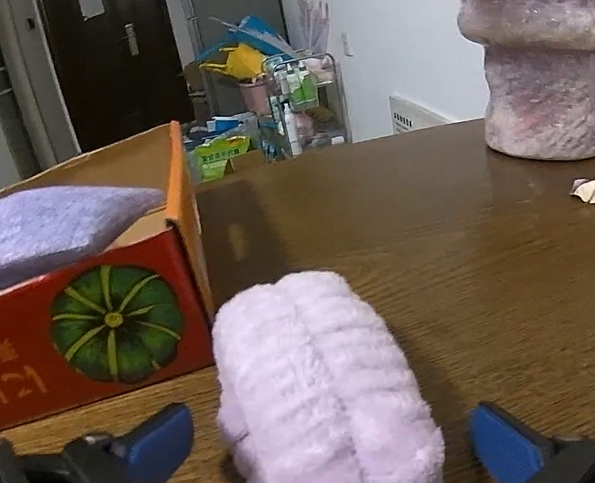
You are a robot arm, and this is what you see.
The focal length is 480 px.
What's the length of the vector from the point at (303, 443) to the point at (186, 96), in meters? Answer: About 4.694 meters
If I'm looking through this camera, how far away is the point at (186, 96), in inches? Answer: About 174.5 inches
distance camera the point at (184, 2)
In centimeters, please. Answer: About 250.3 centimeters
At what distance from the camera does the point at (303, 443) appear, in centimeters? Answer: About 10.9 centimeters
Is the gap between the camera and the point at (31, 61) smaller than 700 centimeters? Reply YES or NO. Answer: YES
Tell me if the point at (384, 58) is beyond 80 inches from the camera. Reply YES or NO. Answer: NO
